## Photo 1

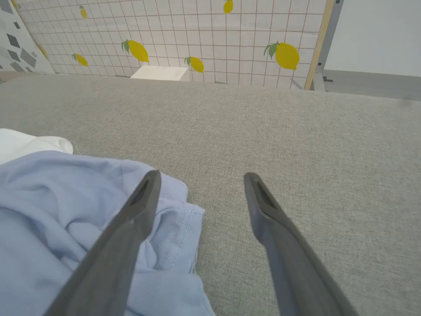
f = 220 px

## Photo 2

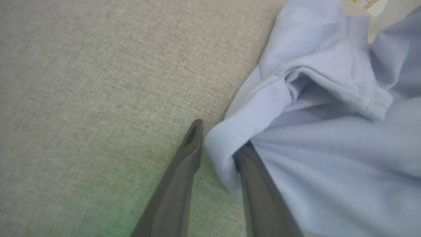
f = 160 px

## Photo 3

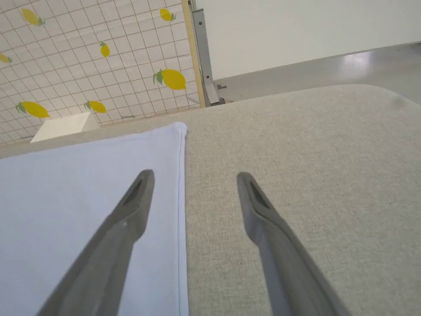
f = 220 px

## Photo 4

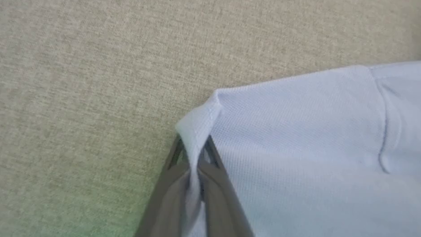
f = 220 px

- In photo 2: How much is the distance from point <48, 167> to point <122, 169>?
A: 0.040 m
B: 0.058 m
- A: 0.040 m
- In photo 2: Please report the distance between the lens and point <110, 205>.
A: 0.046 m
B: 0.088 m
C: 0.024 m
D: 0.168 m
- B: 0.088 m
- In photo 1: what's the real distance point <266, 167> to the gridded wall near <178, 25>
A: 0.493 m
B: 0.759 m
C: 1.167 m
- B: 0.759 m
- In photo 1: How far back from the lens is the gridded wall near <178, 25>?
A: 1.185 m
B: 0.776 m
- B: 0.776 m
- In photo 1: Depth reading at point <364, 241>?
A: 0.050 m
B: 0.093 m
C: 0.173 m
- C: 0.173 m
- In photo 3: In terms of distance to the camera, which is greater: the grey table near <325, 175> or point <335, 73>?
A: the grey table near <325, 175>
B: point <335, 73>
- B: point <335, 73>
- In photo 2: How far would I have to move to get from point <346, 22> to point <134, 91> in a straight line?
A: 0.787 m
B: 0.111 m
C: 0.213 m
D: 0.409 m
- C: 0.213 m
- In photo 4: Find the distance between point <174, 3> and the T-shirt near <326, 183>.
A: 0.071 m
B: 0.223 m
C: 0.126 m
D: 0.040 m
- C: 0.126 m
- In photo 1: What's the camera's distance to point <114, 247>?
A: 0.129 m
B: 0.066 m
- B: 0.066 m
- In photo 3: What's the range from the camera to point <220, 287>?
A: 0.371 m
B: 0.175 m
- B: 0.175 m
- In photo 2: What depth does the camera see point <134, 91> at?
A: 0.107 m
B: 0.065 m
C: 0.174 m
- A: 0.107 m
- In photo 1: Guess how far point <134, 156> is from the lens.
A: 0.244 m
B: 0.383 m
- A: 0.244 m
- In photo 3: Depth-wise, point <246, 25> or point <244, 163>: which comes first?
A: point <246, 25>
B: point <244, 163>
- B: point <244, 163>
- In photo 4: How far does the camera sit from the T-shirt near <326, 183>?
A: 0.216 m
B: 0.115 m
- B: 0.115 m
